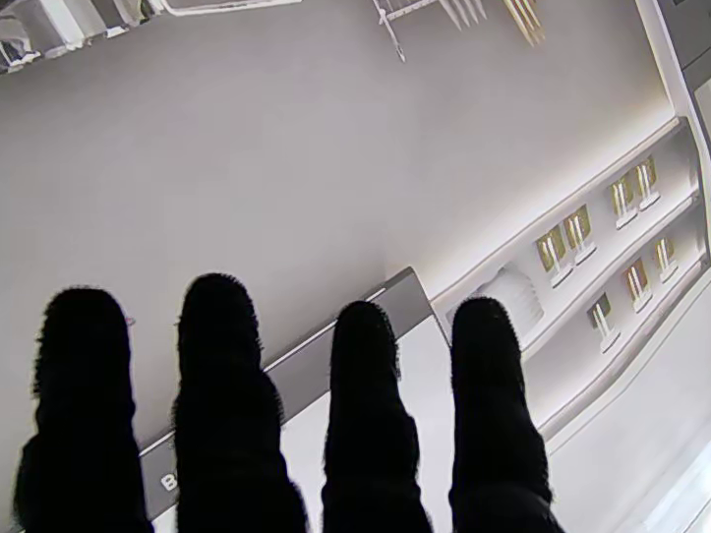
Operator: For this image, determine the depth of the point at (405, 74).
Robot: 50.2 cm
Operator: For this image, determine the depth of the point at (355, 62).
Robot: 47.9 cm
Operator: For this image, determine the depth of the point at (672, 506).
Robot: 81.0 cm
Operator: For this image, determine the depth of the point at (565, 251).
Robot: 63.4 cm
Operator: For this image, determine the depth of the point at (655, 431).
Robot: 77.9 cm
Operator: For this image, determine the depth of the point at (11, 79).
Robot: 36.9 cm
